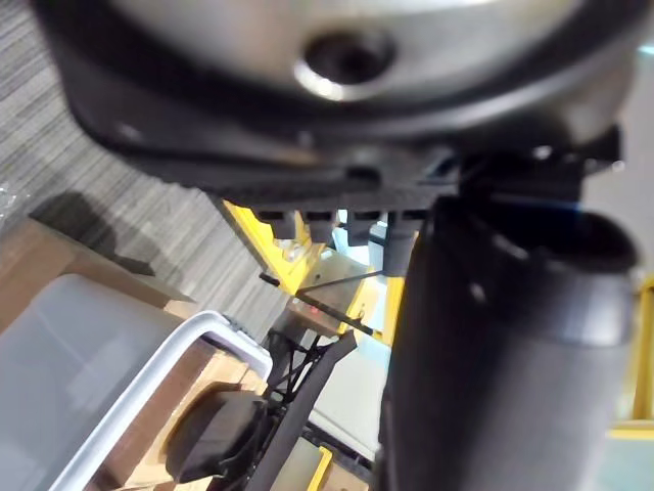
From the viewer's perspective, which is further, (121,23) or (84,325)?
(84,325)

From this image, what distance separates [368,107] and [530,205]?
30mm

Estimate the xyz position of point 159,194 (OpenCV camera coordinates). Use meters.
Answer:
(-0.542, -0.212, 0.920)

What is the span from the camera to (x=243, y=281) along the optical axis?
155.7 cm

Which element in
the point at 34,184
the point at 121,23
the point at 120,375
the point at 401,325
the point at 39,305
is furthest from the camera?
the point at 34,184

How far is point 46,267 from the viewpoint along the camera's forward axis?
22.15 inches

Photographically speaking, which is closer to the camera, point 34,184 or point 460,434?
point 460,434

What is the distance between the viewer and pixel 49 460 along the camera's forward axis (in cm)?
37.8

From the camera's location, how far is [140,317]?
1.533 feet

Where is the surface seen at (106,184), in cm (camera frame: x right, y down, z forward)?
(-59.1, -20.5, 77.4)

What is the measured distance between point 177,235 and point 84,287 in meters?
0.55

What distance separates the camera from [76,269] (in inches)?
22.24

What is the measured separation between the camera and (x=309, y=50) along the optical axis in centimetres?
4.1

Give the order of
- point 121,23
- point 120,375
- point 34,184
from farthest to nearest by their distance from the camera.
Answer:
point 34,184 > point 120,375 > point 121,23

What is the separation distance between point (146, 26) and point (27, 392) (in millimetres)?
624

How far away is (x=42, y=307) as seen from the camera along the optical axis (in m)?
0.52

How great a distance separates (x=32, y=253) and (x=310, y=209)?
767 millimetres

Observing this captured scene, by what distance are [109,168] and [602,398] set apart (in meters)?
0.98

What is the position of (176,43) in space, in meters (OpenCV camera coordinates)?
(-0.022, -0.030, 0.040)

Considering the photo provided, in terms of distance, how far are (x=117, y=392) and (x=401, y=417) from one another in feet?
1.60

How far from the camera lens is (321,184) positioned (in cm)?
6.1

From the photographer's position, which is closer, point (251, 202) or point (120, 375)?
point (251, 202)

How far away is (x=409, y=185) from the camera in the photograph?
2.39 inches
